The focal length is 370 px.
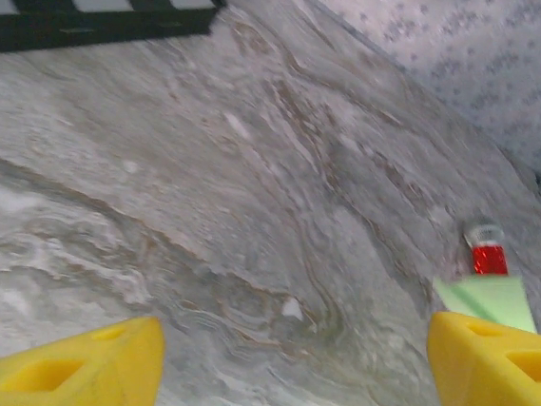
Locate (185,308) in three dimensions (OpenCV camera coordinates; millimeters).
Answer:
(-62, 78, 280)

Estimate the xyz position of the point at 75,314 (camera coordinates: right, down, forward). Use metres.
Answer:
(-0.123, 0.070, 0.241)

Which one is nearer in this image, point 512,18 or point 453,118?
point 512,18

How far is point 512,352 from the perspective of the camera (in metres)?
0.07

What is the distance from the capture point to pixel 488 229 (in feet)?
1.60

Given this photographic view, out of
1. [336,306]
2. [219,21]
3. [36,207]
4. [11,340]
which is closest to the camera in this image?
[11,340]

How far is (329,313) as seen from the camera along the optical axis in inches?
13.76

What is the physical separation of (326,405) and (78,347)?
0.29 m

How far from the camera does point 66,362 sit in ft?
0.24

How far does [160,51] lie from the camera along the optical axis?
0.34m

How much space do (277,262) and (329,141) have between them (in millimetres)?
170

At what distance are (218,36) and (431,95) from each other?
399 millimetres

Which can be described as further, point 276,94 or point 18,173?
point 276,94

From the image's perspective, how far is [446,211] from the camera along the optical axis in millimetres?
519

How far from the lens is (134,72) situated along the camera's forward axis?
322mm

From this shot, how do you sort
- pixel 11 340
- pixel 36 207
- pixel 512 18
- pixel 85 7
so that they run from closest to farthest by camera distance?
pixel 11 340, pixel 36 207, pixel 85 7, pixel 512 18

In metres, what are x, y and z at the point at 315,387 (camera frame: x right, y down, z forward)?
(0.038, 0.156, 0.315)

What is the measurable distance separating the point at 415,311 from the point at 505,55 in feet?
1.42

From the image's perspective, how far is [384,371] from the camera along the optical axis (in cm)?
36.2

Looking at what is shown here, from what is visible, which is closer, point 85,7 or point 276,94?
point 85,7

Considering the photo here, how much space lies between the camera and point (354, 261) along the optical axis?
0.39 meters

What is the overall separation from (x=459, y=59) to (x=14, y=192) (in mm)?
614

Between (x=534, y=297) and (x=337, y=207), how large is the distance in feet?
1.38
